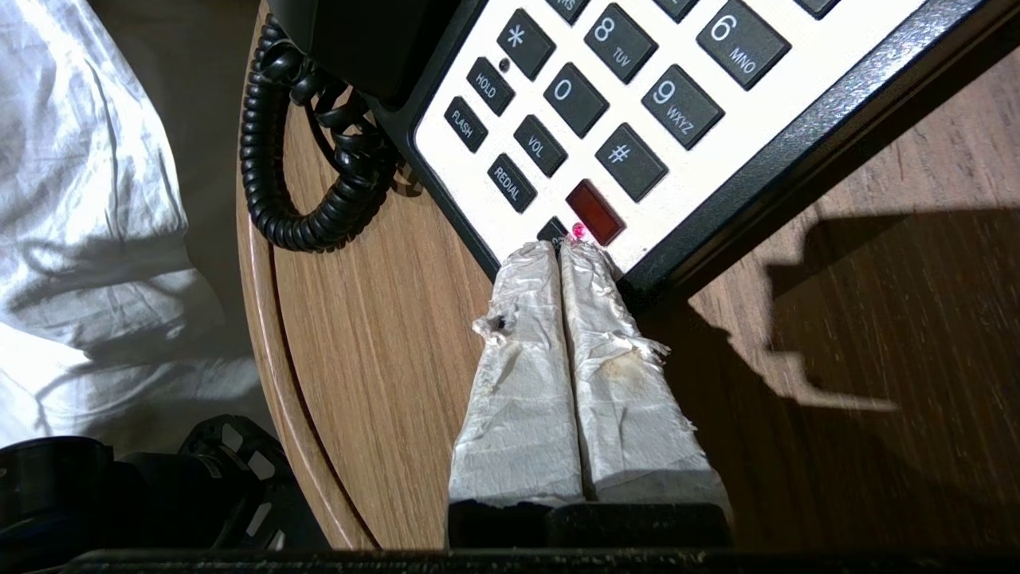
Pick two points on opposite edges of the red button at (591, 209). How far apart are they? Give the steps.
Physical size ~ 1.5 cm
Opposite edges: (575, 188), (614, 237)
Apparent size = sqrt((614 - 575)**2 + (237 - 188)**2) = 63 px
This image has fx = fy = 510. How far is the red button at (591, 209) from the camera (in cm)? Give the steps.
Distance = focal length * physical size / apparent size = 510 * 1.5 / 63 = 12.1 cm
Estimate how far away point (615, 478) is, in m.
0.07
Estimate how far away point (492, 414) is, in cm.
7.9
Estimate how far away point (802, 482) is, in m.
0.13
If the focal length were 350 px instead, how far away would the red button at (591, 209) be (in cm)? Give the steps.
Distance = focal length * physical size / apparent size = 350 * 1.5 / 63 = 8.3 cm
